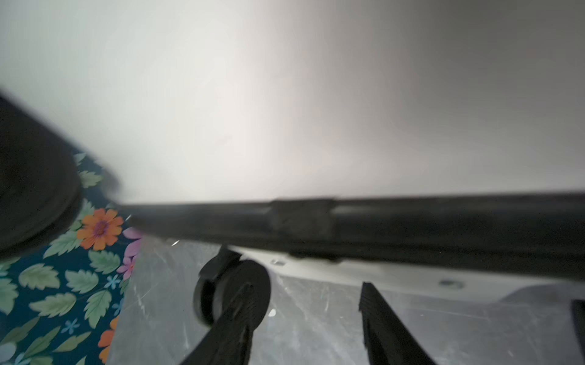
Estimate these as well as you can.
In this image, the depth of the point at (108, 225) is roughly 58 centimetres.
Weighing the point at (80, 328) against the point at (211, 331) for camera distance, the nearer is the point at (211, 331).
In the depth comparison of the point at (143, 338) and the point at (532, 306), the closer one is the point at (532, 306).
distance from the point at (104, 286) to the point at (147, 245) is roughly 16 centimetres
Taking depth into account, the point at (143, 338) and the point at (211, 331) are 55 centimetres apart.
The direct distance between the point at (108, 225) and the point at (532, 306) works out to 86 centimetres.
Looking through the camera, the point at (147, 245) is about 55 centimetres away.
